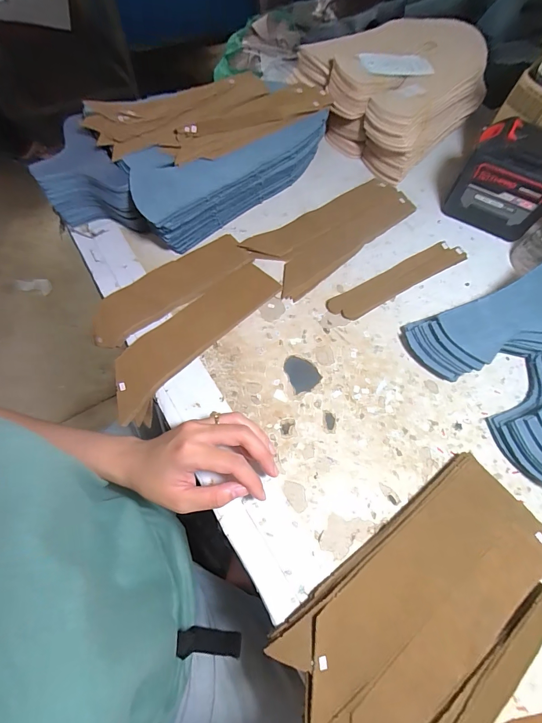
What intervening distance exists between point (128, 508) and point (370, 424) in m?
0.257

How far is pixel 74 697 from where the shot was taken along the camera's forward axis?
159 mm

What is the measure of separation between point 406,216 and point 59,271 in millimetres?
1549

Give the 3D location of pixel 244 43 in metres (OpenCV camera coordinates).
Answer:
(-0.080, -0.952, 1.018)

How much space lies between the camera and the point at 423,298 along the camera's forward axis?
1.391 ft

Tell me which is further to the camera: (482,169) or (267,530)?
(482,169)

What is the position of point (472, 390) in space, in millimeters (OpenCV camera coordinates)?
(220, 32, 372)

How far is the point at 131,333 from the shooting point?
38.1 centimetres

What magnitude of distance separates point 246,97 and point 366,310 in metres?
0.341

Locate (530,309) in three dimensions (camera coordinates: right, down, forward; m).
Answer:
(0.277, -0.055, 0.362)

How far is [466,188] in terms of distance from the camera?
17.42 inches

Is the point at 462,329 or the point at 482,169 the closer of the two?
the point at 462,329

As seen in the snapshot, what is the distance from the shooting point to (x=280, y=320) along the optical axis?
398 millimetres

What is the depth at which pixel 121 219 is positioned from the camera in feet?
1.435

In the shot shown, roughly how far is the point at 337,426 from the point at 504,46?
1411 millimetres

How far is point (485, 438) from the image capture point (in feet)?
1.150

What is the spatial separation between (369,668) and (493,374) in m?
0.306

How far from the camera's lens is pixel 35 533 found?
186 millimetres

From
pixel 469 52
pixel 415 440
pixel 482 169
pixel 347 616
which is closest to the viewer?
pixel 347 616

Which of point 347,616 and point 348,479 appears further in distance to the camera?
point 348,479

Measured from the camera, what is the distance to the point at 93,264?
0.427m

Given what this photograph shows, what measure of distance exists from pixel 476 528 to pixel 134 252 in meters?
0.471

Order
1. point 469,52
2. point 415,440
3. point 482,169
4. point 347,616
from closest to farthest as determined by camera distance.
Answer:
1. point 347,616
2. point 415,440
3. point 482,169
4. point 469,52
